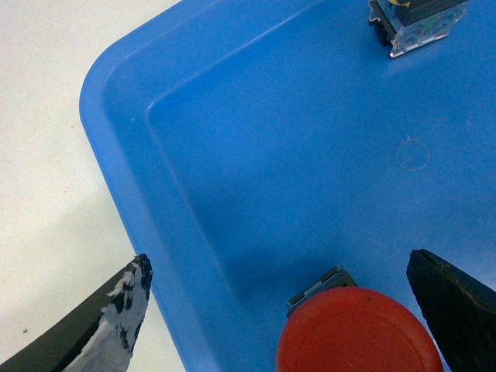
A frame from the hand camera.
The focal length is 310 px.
Along the camera's viewing axis, the red button at pixel (x=353, y=331) is 0.068 meters out.
Projected onto the approach axis, the distance from the fingertips to the shallow blue tray at pixel (x=232, y=139) comes to 0.084 meters.
To point right at the shallow blue tray at pixel (x=232, y=139), I need to shift 0.020 meters to the left and 0.011 meters up.
